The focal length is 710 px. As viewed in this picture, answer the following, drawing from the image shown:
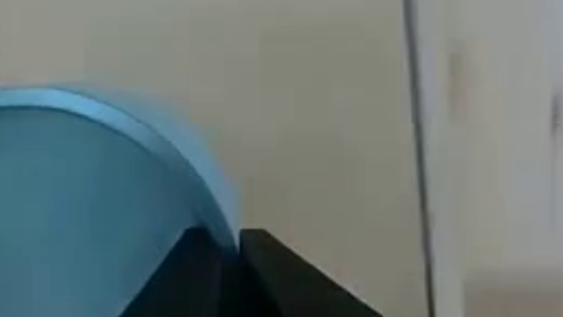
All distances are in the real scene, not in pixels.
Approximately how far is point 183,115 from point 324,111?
34 mm

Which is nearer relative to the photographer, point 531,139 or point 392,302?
point 392,302

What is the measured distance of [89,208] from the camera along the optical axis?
0.111 meters

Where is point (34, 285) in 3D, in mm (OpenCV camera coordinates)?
(-40, 21, 111)

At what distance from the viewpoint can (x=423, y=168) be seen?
0.728 feet

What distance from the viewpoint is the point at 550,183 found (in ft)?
0.761

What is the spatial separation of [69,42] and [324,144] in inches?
2.58

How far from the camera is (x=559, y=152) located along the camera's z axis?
0.767ft

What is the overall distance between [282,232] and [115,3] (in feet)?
0.222

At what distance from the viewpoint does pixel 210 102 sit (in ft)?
0.556

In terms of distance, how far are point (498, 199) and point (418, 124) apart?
3.3 cm

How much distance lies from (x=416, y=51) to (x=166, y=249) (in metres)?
0.137

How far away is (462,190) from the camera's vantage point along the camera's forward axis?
0.225m

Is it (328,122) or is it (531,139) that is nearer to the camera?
(328,122)

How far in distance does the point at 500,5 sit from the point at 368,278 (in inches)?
4.31

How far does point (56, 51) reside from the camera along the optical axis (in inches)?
6.40

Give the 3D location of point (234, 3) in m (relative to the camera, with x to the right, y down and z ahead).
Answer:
(-0.012, -0.038, 0.174)

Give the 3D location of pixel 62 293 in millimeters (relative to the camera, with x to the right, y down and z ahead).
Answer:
(-35, 22, 111)

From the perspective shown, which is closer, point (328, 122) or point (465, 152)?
point (328, 122)

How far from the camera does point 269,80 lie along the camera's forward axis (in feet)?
0.568

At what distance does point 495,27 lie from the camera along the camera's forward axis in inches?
9.22
